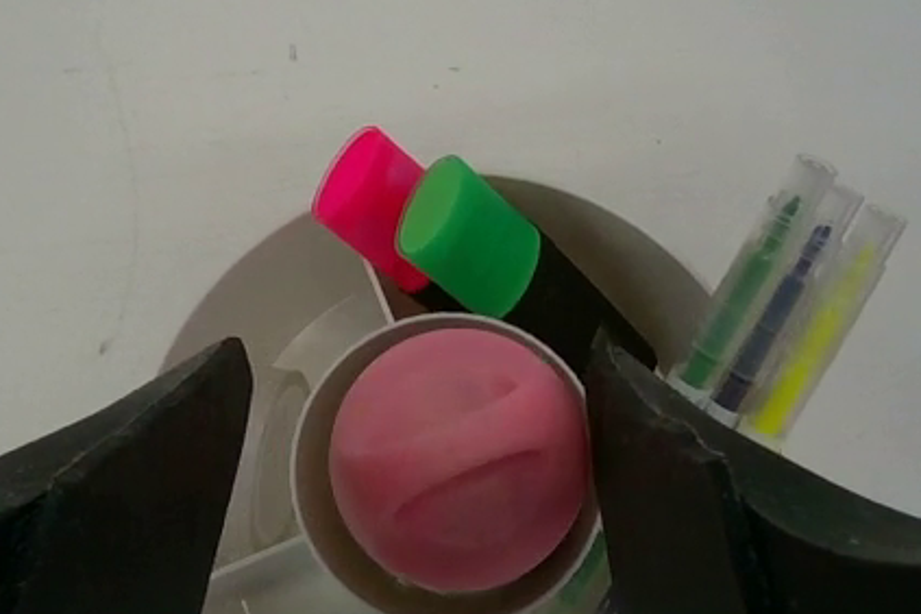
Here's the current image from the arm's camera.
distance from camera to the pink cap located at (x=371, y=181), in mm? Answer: 189 mm.
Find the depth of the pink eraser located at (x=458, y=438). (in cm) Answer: 12 cm.
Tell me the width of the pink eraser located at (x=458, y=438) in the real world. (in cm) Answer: About 4 cm across.
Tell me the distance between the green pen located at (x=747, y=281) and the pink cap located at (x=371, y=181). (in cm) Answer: I get 8 cm.
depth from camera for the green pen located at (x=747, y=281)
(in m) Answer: Approximately 0.18 m.
